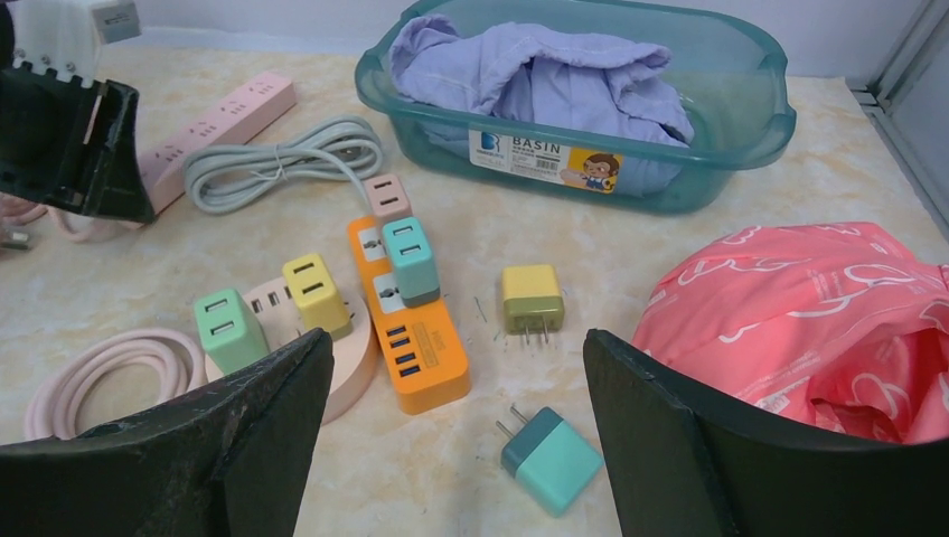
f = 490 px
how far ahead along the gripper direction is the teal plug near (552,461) 1.1cm
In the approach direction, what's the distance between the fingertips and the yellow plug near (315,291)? 9.5cm
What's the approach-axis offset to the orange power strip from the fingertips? 7.9cm
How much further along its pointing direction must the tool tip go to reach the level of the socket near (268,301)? 12.0cm
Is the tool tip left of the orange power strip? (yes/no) no
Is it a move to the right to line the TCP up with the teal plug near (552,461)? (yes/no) yes
